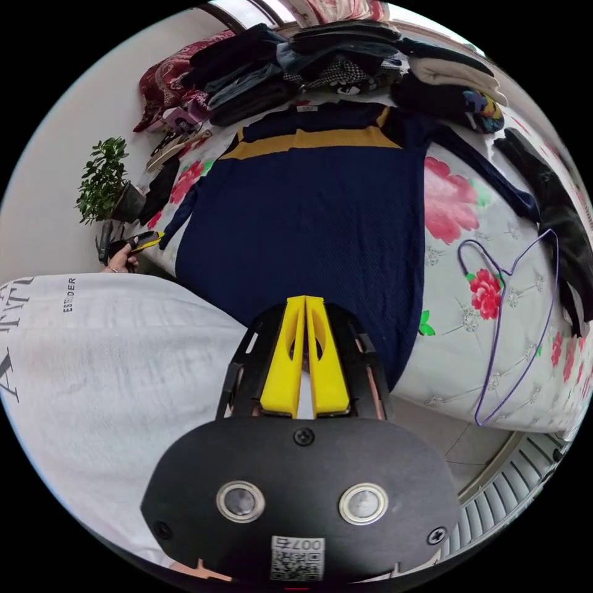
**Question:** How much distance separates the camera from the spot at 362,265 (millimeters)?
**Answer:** Roughly 255 millimeters

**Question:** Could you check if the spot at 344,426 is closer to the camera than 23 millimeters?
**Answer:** Nope

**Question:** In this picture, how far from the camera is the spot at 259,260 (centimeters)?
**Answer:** Roughly 31.9 centimeters

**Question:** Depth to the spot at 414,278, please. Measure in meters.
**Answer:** Roughly 0.217 meters

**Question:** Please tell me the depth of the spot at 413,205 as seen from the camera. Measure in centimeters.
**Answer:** Roughly 22.6 centimeters

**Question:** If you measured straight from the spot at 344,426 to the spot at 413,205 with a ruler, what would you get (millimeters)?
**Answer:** Roughly 328 millimeters

